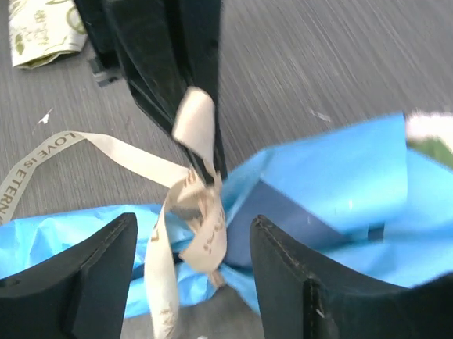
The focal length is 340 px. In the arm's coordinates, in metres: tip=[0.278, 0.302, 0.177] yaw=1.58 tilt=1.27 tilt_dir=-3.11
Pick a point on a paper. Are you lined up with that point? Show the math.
Paper: at (46, 26)
Where the gripper would land if lowered vertically: (199, 252)
Offset right in the picture ≈ -0.176 m
Offset up in the picture ≈ 0.266 m
Picture right, in the arm's axes = (cos(yaw), sin(yaw)) = (cos(1.58), sin(1.58)) = (-0.009, 1.000)
Picture up, in the arm's axes = (-sin(yaw), cos(yaw)) = (-1.000, -0.009)
Move = offset right × picture right + offset up × picture up = -0.176 × (-0.009, 1.000) + 0.266 × (-1.000, -0.009) = (-0.264, -0.178) m
Target = tip + move = (0.278, 0.302) + (-0.264, -0.178) = (0.014, 0.124) m
Length of the move = √((-0.264)² + (-0.178)²) = 0.318 m
Lined up (within 0.02 m)? 0.318 ≥ 0.02, so no
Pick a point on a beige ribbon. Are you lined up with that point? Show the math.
Beige ribbon: at (193, 198)
Where the gripper would land if lowered vertically: (199, 252)
Offset right in the picture ≈ -0.004 m
Offset up in the picture ≈ 0.036 m
Picture right, in the arm's axes = (cos(yaw), sin(yaw)) = (cos(1.58), sin(1.58)) = (-0.009, 1.000)
Picture up, in the arm's axes = (-sin(yaw), cos(yaw)) = (-1.000, -0.009)
Move = offset right × picture right + offset up × picture up = -0.004 × (-0.009, 1.000) + 0.036 × (-1.000, -0.009) = (-0.036, -0.004) m
Target = tip + move = (0.278, 0.302) + (-0.036, -0.004) = (0.242, 0.298) m
Length of the move = √((-0.036)² + (-0.004)²) = 0.036 m
Lined up (within 0.02 m)? 0.036 ≥ 0.02, so no
